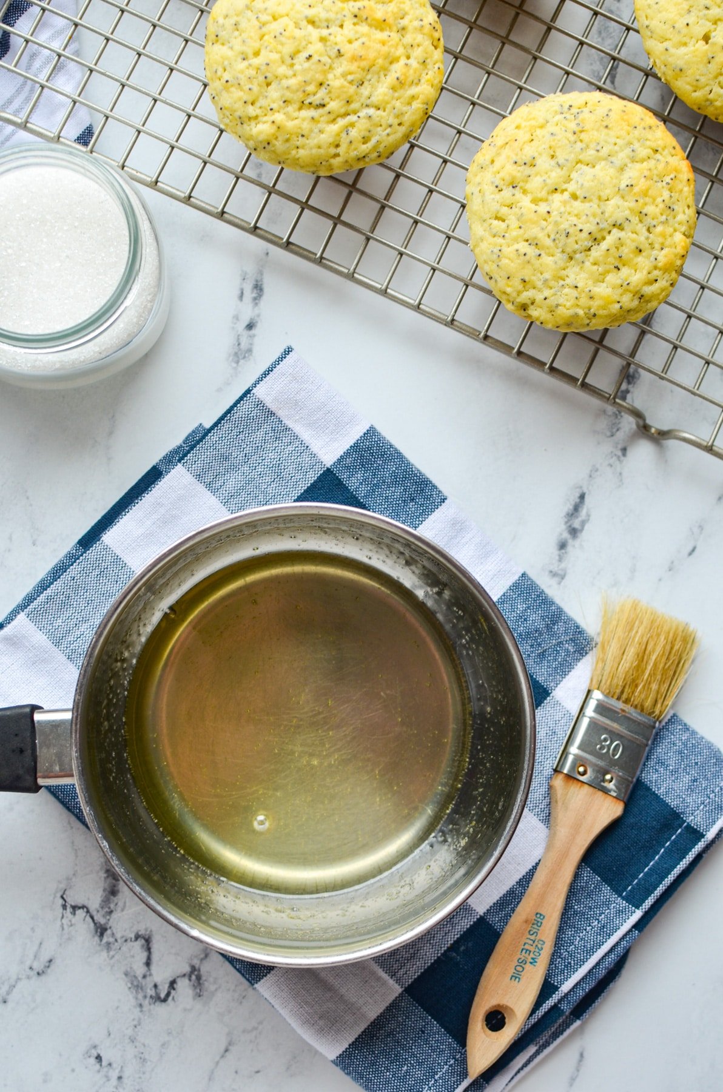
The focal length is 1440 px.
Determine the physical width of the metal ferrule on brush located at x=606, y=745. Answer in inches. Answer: Roughly 1.2 in
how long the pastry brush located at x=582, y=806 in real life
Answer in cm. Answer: Roughly 19.1 cm
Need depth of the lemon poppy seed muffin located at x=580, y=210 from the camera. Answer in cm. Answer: Roughly 53.2 cm
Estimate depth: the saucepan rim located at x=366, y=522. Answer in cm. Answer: Roughly 50.6 cm
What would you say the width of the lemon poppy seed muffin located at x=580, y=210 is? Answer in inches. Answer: Roughly 3.4 in
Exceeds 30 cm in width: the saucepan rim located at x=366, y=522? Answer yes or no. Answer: No
